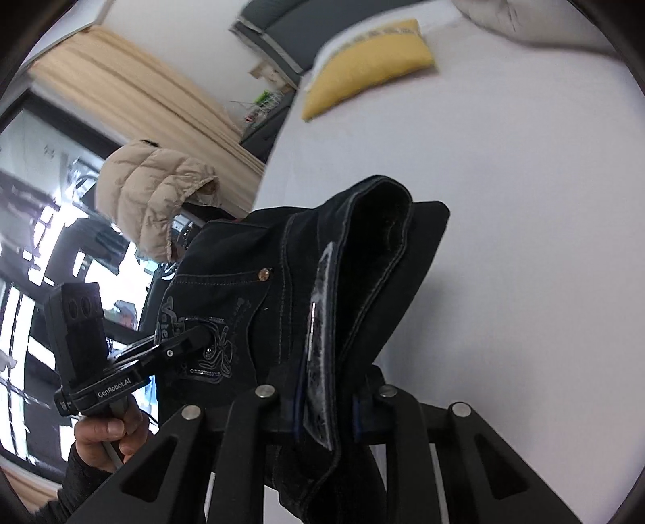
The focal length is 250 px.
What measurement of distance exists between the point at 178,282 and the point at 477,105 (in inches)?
19.44

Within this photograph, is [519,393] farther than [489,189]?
No

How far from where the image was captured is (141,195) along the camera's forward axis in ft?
2.64

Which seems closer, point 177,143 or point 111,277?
point 177,143

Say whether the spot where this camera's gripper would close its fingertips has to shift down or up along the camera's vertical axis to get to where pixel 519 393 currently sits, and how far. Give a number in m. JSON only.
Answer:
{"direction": "down", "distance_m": 0.055}

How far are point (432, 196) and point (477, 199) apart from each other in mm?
58

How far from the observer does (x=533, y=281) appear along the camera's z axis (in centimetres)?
16.0

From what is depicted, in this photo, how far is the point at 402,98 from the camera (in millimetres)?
398

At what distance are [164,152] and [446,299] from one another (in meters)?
1.24

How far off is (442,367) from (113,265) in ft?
8.58

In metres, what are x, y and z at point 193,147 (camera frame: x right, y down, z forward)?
(-0.747, -0.771, 1.147)

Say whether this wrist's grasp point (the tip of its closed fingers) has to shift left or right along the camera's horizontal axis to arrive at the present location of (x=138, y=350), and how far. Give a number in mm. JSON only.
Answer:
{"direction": "left", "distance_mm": 181}

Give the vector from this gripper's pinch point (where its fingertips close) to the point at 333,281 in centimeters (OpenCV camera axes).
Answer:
(0.4, -3.6, -3.4)

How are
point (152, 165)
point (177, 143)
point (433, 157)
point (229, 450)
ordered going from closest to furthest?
point (229, 450), point (433, 157), point (152, 165), point (177, 143)

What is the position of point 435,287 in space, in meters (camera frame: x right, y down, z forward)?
(0.112, 0.007, 0.225)

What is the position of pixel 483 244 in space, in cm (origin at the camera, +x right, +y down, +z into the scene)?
(16.1, -3.5, 20.6)

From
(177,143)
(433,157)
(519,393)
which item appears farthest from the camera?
(177,143)

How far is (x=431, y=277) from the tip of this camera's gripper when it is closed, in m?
0.15

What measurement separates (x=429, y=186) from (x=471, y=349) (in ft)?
0.67

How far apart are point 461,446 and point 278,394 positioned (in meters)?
0.06

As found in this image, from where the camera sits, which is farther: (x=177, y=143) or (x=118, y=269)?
(x=118, y=269)

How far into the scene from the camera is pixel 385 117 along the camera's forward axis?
0.40 meters

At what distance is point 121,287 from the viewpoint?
1.90 metres

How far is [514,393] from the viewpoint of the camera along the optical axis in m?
0.14

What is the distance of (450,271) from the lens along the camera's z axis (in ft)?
0.72

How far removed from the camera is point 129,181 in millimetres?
773

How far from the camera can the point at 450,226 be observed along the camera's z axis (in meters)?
0.24
